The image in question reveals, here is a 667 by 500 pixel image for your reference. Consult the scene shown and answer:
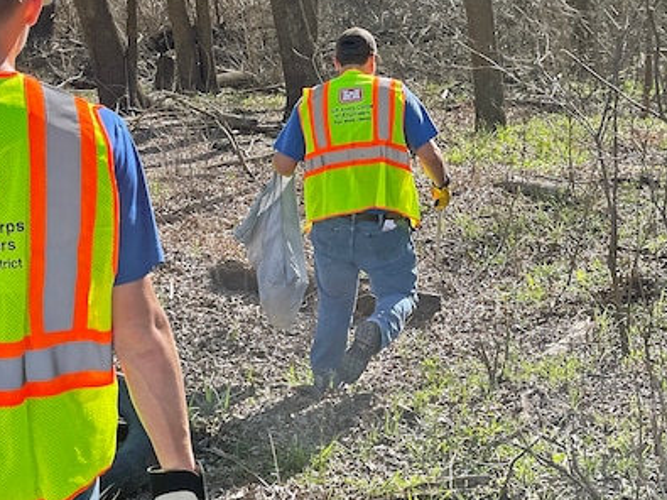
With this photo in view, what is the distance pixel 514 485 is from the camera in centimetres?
501

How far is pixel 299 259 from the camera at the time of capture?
648 cm

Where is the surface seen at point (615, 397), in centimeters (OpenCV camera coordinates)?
(131, 69, 609)

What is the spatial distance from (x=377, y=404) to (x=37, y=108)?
4070mm

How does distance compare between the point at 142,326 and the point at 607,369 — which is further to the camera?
the point at 607,369

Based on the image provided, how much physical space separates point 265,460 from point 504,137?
8401 millimetres

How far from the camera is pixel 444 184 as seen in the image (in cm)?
661

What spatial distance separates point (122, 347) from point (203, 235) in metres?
7.30

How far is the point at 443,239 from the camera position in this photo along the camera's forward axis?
955cm

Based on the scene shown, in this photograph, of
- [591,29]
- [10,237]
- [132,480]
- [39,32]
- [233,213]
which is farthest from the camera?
[39,32]

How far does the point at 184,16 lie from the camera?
18.5 meters

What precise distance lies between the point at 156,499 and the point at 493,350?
4.37 metres

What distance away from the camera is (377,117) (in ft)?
20.7

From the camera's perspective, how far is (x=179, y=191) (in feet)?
38.6

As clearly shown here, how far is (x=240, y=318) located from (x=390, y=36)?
13.2 metres

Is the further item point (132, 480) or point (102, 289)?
point (132, 480)

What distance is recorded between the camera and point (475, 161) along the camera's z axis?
12.2 meters

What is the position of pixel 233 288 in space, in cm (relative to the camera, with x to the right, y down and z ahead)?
(-62, 24, 852)

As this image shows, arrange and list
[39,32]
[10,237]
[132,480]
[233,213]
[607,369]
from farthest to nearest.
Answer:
[39,32] → [233,213] → [607,369] → [132,480] → [10,237]

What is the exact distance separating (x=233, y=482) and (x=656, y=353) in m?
2.37

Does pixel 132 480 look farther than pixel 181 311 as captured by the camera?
No

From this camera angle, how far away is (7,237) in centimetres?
241

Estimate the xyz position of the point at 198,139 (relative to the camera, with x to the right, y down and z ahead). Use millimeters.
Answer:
(-1456, -1205, 14972)
